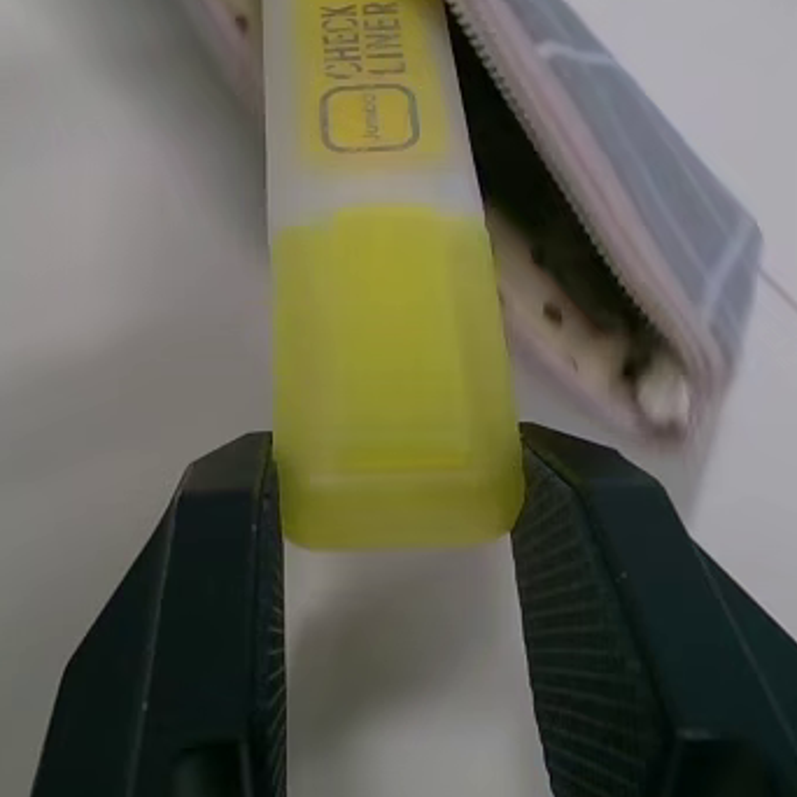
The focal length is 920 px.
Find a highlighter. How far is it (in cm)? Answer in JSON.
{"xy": [369, 250], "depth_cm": 10.1}
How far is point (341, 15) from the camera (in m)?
0.121
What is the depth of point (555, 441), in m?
0.089
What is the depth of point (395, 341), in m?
0.094
